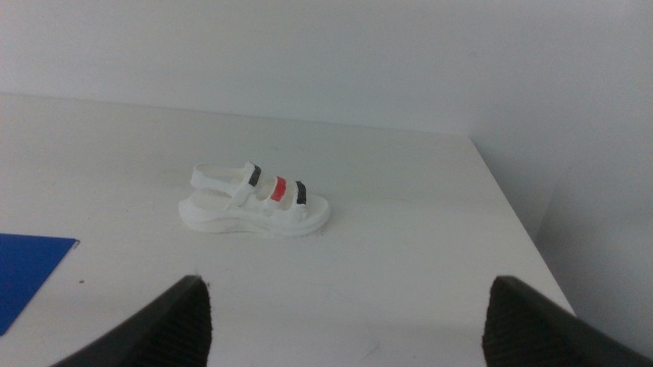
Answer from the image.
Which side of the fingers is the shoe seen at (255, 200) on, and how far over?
Left by 0.071 m
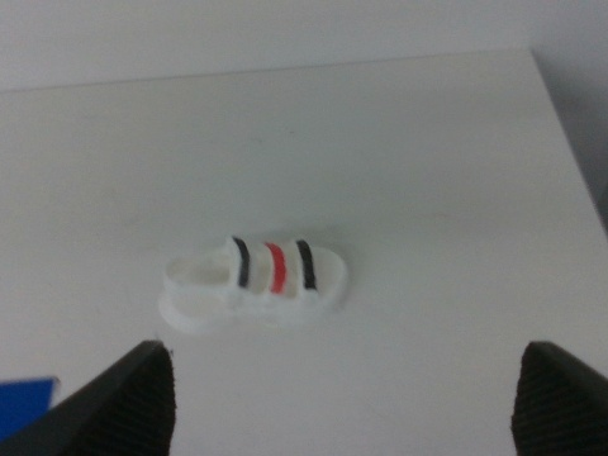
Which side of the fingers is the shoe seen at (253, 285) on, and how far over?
Left by 0.050 m
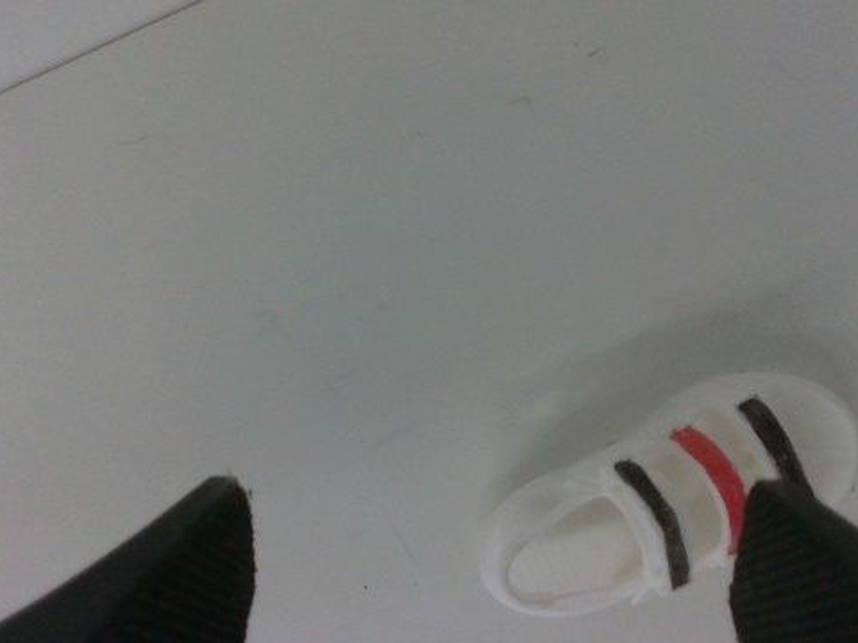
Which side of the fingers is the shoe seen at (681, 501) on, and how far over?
Right by 0.065 m
